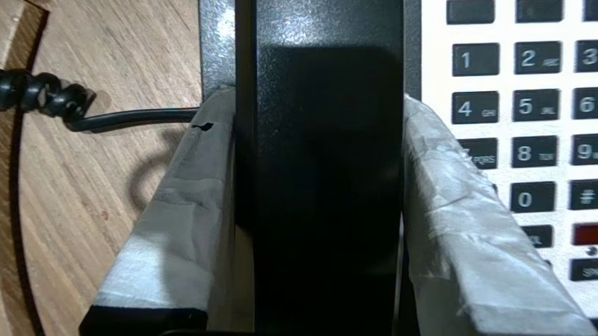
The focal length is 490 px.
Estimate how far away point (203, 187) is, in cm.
8.2
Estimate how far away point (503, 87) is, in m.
0.17
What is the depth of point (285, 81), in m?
0.09
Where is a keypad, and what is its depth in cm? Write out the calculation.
Location: (538, 102)
Endpoints: (513, 105), (558, 105)
Apparent size = 558 - 513 = 45 px
Physical size ≈ 1.6 cm
Depth = focal length × physical size / apparent size = 490 × 1.6 / 45 = 17.4 cm
